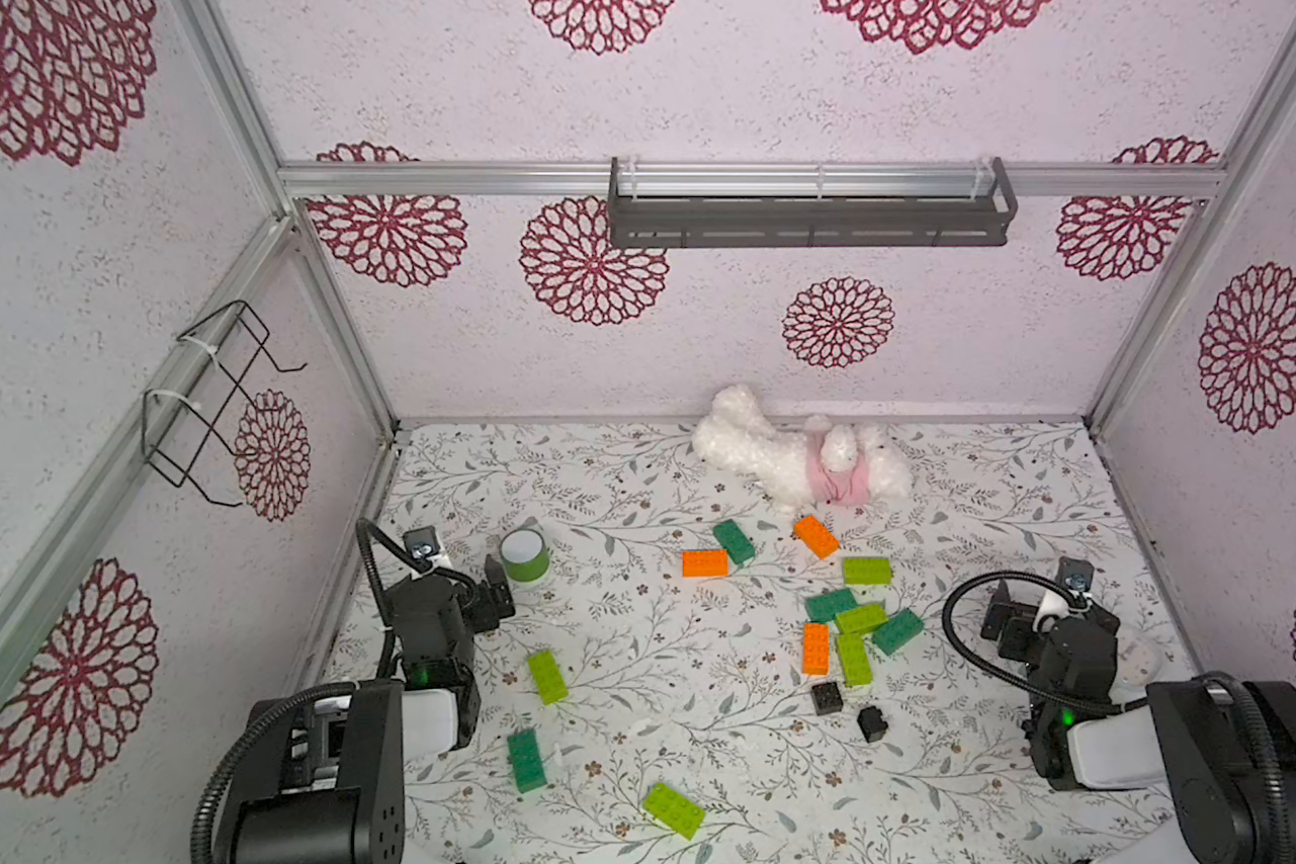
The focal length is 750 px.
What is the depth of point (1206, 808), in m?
0.48
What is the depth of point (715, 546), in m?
1.08
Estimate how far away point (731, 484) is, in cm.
115.0
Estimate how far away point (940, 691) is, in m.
0.95
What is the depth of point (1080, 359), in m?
1.20
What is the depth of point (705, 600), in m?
1.02
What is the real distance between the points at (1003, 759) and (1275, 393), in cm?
55.0
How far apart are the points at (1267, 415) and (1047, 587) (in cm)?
40.1
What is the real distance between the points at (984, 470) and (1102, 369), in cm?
26.0
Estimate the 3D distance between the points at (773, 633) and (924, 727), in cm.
21.8
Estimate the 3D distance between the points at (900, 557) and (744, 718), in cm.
33.0
